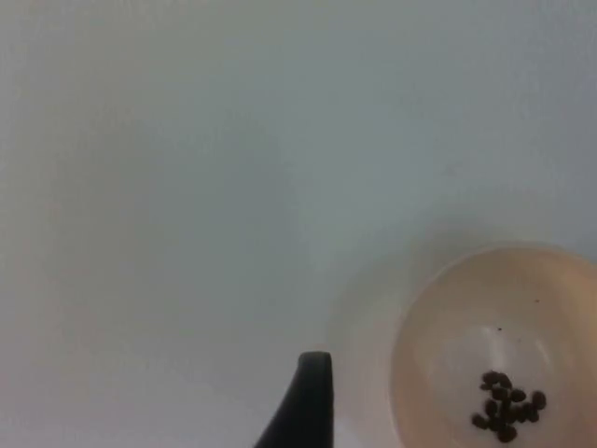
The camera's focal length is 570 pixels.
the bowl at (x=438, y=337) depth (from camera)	35 centimeters.
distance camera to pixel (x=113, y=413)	34 centimeters.
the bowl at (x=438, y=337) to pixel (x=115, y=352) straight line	20 centimeters.
